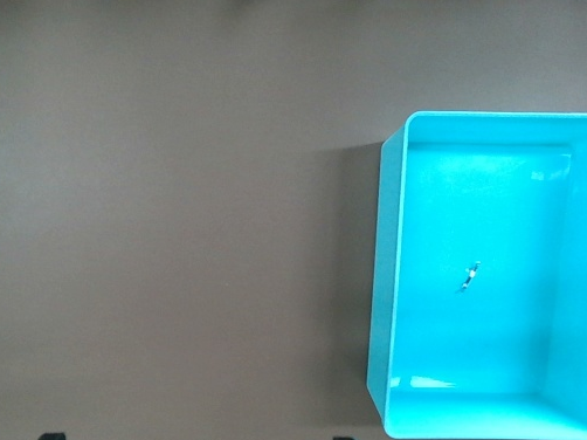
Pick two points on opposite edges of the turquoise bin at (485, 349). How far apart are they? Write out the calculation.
Actual span ≈ 32.2 cm
Edge pixels: (485, 438), (490, 112)
Span in pixels = sqrt((490 - 485)^2 + (438 - 112)^2) = 326 px
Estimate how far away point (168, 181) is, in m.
0.528
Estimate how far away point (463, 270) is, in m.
0.535
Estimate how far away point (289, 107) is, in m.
0.514
